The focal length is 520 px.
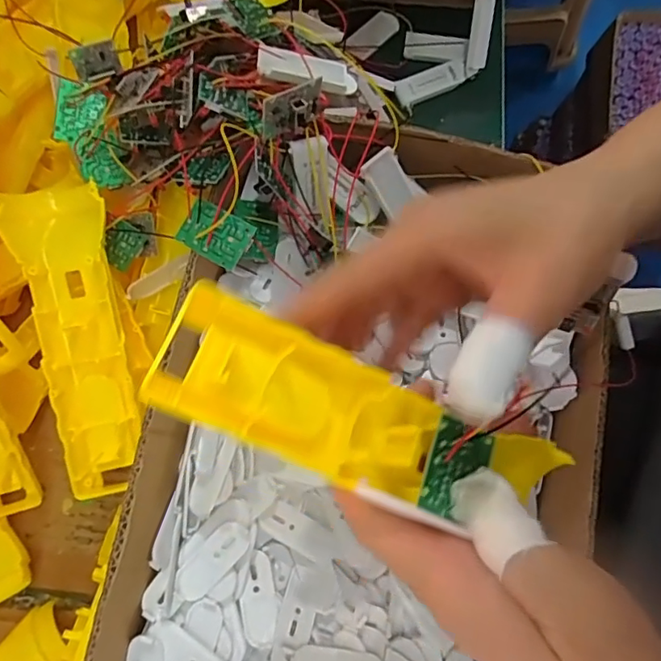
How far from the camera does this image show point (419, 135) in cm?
29.4

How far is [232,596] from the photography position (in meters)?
0.29

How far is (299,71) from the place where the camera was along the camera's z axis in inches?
11.42

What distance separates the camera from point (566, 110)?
92.0 centimetres

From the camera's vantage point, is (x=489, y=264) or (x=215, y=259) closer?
(x=489, y=264)

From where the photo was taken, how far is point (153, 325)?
1.059 ft

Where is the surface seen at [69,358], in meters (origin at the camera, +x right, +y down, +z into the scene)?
(-0.140, 0.015, 0.277)

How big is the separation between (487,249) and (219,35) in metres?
0.21

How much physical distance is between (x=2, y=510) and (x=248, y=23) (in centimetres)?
32.4

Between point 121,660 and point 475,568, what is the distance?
0.20m

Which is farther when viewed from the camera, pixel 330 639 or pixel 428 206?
pixel 330 639

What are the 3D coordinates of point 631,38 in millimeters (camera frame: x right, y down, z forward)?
(462, -450, 812)

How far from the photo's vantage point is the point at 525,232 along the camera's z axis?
186 millimetres

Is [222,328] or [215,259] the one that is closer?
[222,328]

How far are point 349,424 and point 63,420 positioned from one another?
0.556ft

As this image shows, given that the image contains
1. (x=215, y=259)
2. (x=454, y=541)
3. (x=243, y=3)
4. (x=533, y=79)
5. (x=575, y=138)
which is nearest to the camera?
(x=454, y=541)

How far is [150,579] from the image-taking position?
0.28 metres

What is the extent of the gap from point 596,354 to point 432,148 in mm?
147

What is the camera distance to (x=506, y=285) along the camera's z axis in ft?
0.60

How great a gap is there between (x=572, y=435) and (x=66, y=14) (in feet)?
1.29

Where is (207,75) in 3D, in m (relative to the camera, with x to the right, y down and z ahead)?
(-0.067, -0.138, 0.279)

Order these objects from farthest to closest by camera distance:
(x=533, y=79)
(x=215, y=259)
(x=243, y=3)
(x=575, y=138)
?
(x=533, y=79)
(x=575, y=138)
(x=243, y=3)
(x=215, y=259)

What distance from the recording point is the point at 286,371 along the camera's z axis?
7.46 inches
